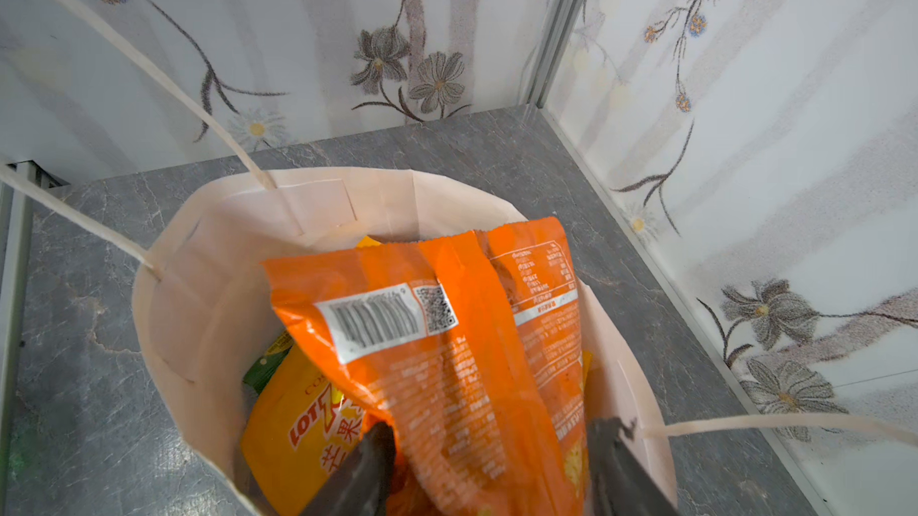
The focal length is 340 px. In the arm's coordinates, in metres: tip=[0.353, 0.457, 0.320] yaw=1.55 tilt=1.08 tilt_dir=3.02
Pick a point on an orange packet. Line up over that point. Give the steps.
Orange packet: pixel (450, 333)
Spot straight below the gripper: (481, 447)
Gap right in the image: about -0.011 m
Gap up in the image: about 0.030 m
Image right, in the arm's axes = (cos(yaw), sin(yaw)) = (cos(1.55), sin(1.55)) = (0.021, 1.000)
Image up, in the arm's axes = (-sin(yaw), cos(yaw)) = (-1.000, 0.021)
Move = gap right * image right + gap up * image up = -0.011 * (0.021, 1.000) + 0.030 * (-1.000, 0.021) = (-0.030, -0.010) m
Target = tip + move = (0.353, 0.457) + (-0.030, -0.010) = (0.323, 0.447) m
Length of the move = sqrt((-0.030)^2 + (-0.010)^2) = 0.032 m
Already lined up (within 0.02 m)? 0.032 >= 0.02, so no
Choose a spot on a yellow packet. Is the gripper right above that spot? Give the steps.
Yellow packet: pixel (284, 429)
Spot straight below the gripper: (481, 447)
Gap right in the image: about -0.079 m
Gap up in the image: about 0.013 m
Image right, in the arm's axes = (cos(yaw), sin(yaw)) = (cos(1.55), sin(1.55)) = (0.021, 1.000)
Image up, in the arm's axes = (-sin(yaw), cos(yaw)) = (-1.000, 0.021)
Move = gap right * image right + gap up * image up = -0.079 * (0.021, 1.000) + 0.013 * (-1.000, 0.021) = (-0.015, -0.079) m
Target = tip + move = (0.353, 0.457) + (-0.015, -0.079) = (0.338, 0.378) m
Length of the move = sqrt((-0.015)^2 + (-0.079)^2) = 0.080 m
Lined up (within 0.02 m)? 0.080 >= 0.02, so no
